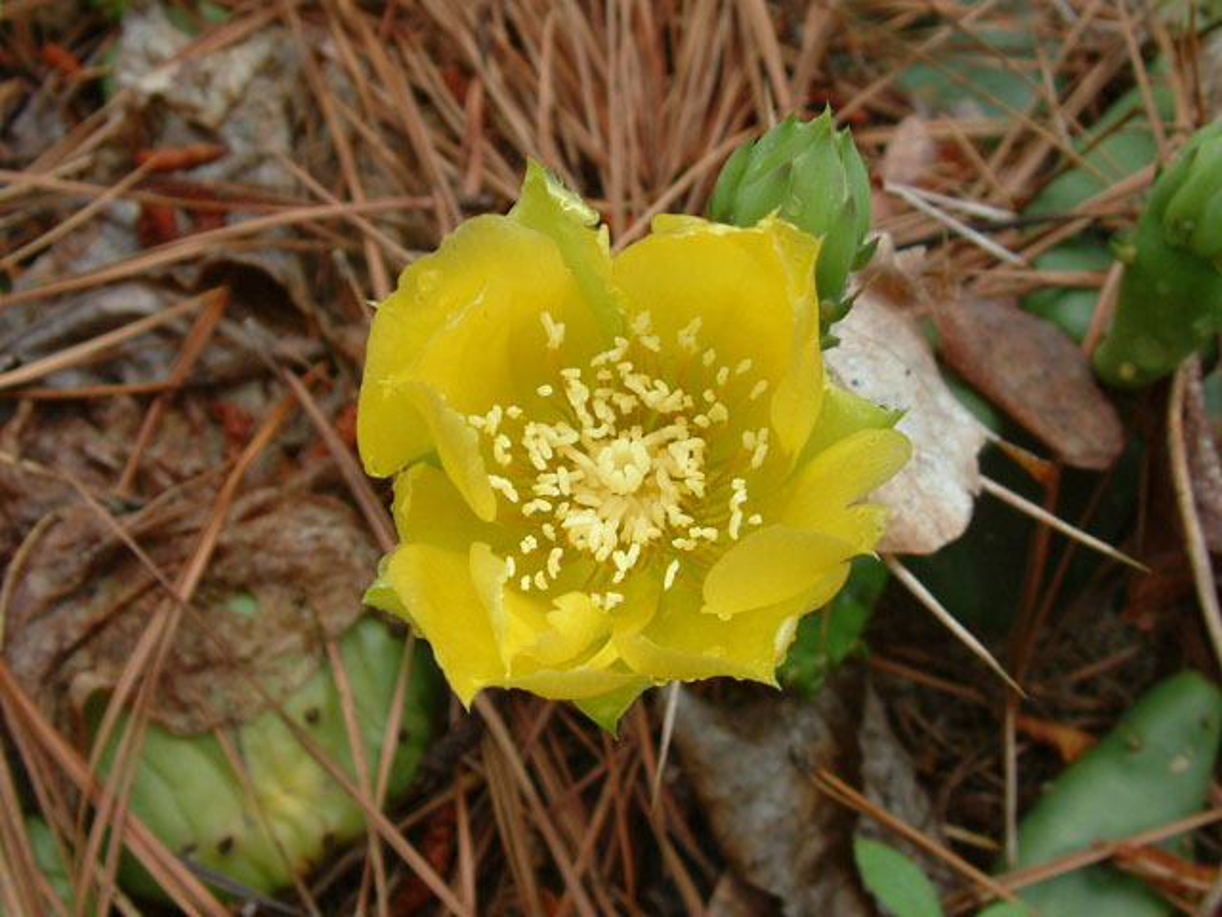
<question>Does the width of the yellow flower exceed 2 inches? Answer yes or no.</question>
<answer>yes</answer>
<question>Does the cluster of stamen have a width larger than 3 inches? Answer yes or no.</question>
<answer>no</answer>
